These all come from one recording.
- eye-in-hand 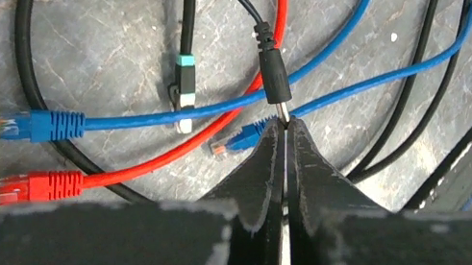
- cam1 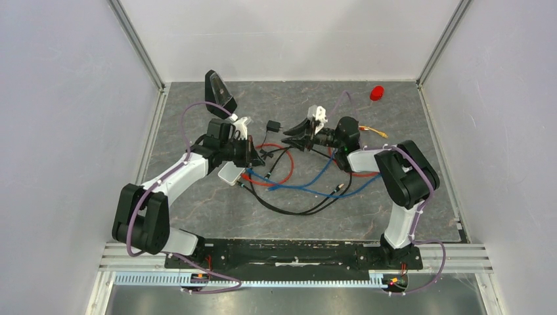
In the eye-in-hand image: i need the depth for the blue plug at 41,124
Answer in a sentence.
The blue plug at 41,124 sits about 179 millimetres away.
